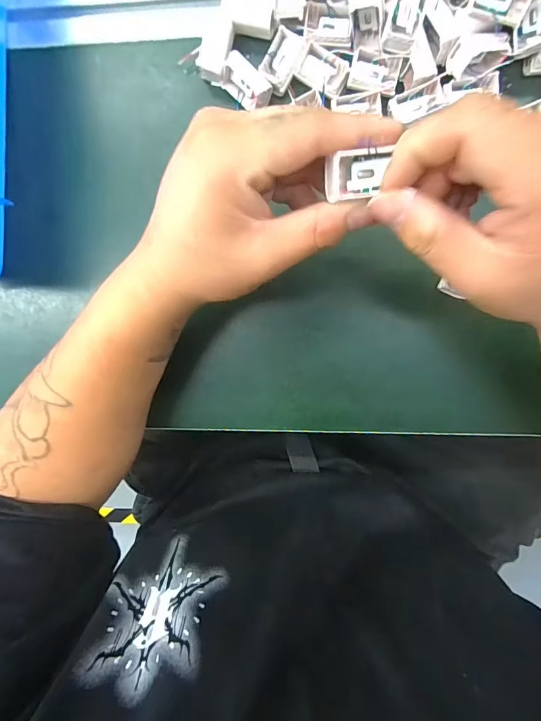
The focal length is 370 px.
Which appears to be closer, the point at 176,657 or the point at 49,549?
the point at 176,657

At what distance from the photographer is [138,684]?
0.570 ft

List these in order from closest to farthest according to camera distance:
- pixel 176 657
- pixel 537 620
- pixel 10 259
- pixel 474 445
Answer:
pixel 176 657 < pixel 537 620 < pixel 10 259 < pixel 474 445

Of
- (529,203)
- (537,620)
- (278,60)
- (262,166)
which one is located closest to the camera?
(529,203)

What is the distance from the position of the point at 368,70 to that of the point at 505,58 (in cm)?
8.5

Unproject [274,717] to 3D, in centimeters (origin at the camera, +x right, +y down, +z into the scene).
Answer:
(0.2, 16.2, 16.7)

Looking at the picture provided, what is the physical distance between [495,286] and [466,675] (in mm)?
203

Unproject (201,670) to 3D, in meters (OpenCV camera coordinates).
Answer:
(-0.033, 0.149, 0.178)

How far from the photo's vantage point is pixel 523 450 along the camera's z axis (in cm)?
35.5

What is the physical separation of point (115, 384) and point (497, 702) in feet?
0.881

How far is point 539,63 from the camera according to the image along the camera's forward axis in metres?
0.244

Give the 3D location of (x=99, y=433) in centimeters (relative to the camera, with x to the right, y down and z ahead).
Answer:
(-11.7, 5.0, 25.3)

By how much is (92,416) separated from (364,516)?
22.4cm

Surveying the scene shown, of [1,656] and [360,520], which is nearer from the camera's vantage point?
[1,656]

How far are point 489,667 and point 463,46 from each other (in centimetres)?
36.7

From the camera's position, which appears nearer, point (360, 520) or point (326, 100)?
point (326, 100)

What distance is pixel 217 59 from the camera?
0.830 ft

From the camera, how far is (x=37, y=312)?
30.9cm

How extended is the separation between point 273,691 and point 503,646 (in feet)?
0.441

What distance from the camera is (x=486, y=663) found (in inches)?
7.94

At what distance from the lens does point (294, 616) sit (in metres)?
0.216

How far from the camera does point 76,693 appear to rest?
16.6cm

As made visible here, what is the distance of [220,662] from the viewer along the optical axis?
0.183 m
